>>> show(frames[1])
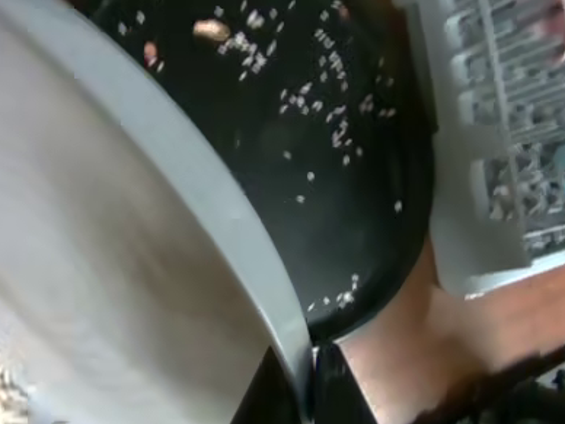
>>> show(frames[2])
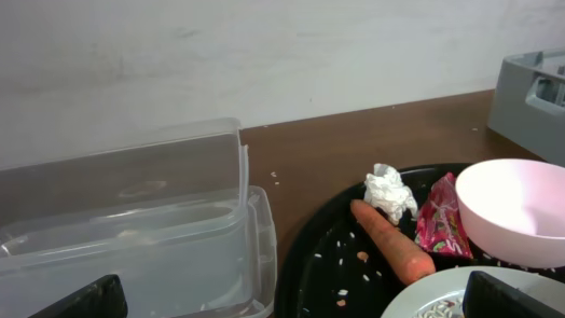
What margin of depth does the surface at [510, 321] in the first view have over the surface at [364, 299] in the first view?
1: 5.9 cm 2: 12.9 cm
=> 2
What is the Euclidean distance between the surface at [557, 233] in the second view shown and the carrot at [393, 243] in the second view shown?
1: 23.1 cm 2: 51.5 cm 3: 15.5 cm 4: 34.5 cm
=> 3
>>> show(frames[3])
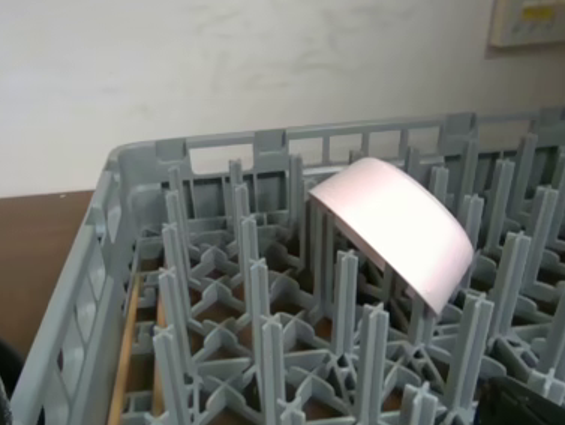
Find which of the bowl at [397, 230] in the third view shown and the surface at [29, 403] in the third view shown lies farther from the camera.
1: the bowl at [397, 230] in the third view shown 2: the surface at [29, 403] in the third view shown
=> 1
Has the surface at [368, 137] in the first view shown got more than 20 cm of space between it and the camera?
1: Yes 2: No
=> 1
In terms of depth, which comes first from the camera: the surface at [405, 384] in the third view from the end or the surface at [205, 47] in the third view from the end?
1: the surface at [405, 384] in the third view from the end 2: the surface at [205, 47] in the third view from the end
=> 2
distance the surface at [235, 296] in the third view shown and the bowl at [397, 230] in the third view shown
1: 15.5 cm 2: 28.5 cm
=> 1
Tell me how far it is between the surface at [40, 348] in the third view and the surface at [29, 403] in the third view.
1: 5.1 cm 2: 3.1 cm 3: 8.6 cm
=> 2
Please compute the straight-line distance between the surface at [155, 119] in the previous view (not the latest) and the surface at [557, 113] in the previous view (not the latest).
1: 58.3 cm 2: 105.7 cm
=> 1
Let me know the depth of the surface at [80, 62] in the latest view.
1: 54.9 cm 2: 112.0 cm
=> 1
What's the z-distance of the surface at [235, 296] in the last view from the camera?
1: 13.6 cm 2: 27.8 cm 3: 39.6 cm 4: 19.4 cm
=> 3
